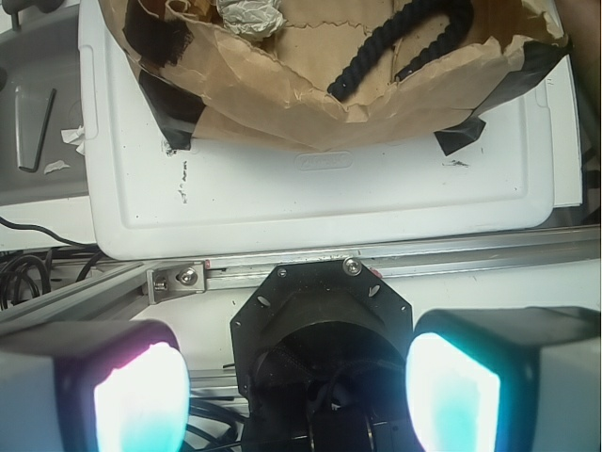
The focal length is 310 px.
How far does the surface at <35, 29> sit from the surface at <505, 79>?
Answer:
approximately 45.3 centimetres
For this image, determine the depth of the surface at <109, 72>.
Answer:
approximately 29.3 centimetres
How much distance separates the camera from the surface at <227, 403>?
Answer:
approximately 30.8 centimetres
